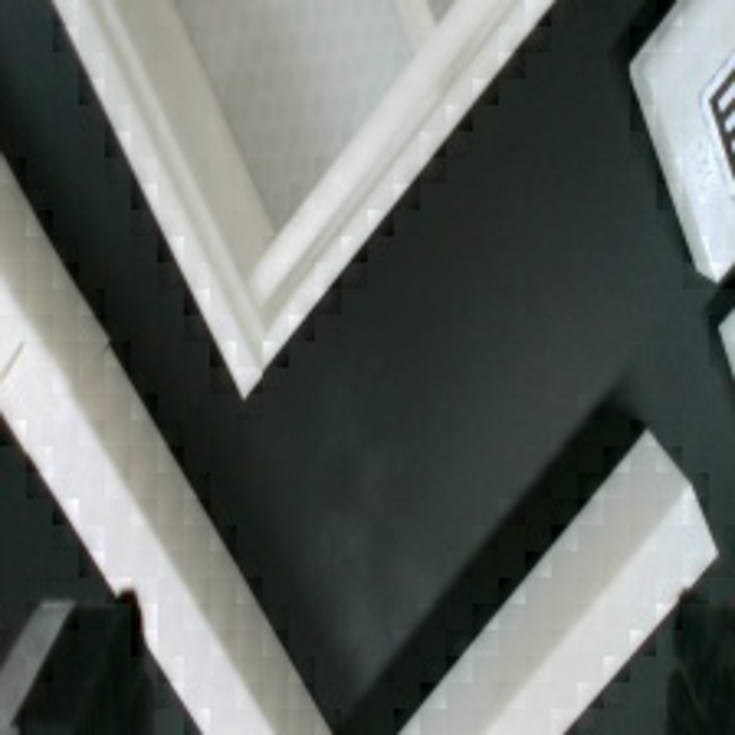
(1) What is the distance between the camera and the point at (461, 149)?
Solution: 0.190 metres
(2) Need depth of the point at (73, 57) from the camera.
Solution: 0.181 metres
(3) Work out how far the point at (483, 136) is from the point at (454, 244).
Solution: 0.024 metres
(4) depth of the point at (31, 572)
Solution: 0.213 metres
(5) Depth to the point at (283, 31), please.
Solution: 0.181 metres
